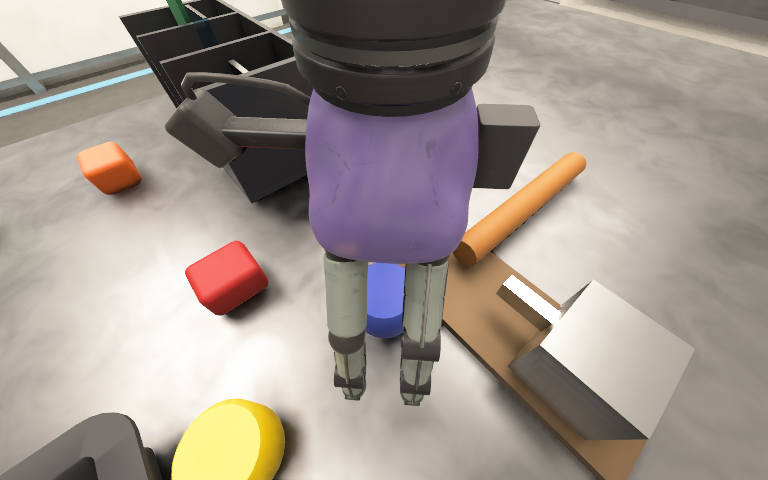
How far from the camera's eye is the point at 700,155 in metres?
0.391

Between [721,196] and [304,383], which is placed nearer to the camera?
[304,383]

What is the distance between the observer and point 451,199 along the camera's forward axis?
96mm

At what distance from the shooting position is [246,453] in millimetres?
168

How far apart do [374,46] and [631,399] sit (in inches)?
8.55

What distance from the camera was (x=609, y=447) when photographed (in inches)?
7.67

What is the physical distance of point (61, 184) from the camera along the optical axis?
1.217ft

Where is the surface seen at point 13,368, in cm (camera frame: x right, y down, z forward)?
(-31.3, 10.9, 23.9)

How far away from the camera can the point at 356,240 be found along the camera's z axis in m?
0.097

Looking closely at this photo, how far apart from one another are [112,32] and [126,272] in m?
3.101

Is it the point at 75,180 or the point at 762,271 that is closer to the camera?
the point at 762,271

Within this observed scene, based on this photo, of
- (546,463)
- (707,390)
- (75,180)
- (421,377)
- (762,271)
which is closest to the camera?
(421,377)

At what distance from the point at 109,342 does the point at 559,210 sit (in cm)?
47.6

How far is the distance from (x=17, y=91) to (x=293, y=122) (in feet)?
11.661

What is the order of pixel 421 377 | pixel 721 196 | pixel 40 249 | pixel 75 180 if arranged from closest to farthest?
pixel 421 377
pixel 40 249
pixel 721 196
pixel 75 180

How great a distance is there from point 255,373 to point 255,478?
0.268ft

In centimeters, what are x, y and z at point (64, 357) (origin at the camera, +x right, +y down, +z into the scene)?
(-27.5, 10.1, 24.3)

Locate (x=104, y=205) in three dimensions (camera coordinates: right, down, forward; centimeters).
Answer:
(-34.4, -4.3, 34.8)

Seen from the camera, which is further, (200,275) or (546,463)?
(200,275)

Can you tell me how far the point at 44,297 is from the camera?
0.277 m

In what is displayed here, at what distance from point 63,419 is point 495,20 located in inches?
14.41

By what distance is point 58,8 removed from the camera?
1.956m

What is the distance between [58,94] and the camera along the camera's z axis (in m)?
2.103
